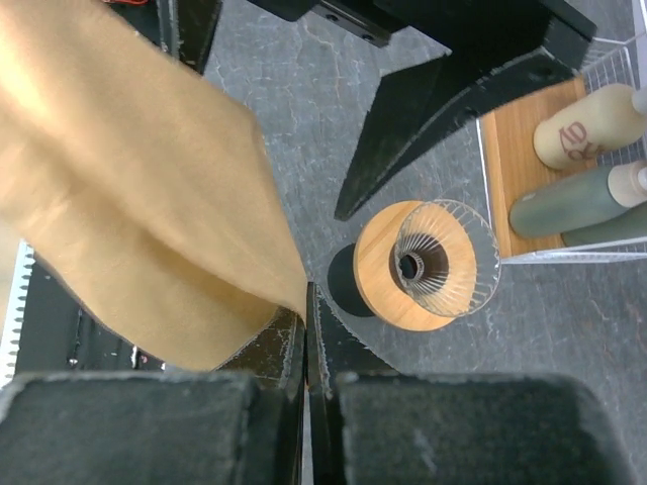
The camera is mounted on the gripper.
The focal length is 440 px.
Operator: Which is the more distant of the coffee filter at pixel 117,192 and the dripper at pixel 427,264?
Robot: The dripper
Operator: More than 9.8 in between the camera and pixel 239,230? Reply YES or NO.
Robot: NO
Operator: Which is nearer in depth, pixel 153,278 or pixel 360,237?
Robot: Pixel 153,278
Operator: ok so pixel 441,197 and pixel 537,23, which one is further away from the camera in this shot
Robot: Pixel 441,197
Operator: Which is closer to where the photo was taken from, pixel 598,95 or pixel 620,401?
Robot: Pixel 598,95
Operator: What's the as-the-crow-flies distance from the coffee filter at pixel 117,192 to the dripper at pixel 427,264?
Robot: 13.9 in
